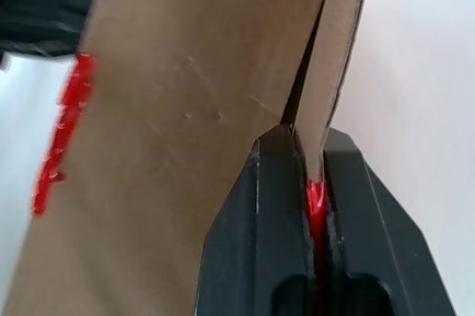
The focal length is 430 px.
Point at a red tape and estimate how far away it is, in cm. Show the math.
Position in the image: (78, 90)
Edges: (39, 216), (87, 53)
Size in pixels = √((87 - 39)² + (216 - 53)²) = 170 px
True size ≈ 4.5 cm
Depth = focal length × true size / size in pixels = 430 × 4.5 / 170 = 11.4 cm
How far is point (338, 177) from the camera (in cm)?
6.8
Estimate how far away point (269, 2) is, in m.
0.109
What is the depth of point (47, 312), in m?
0.110
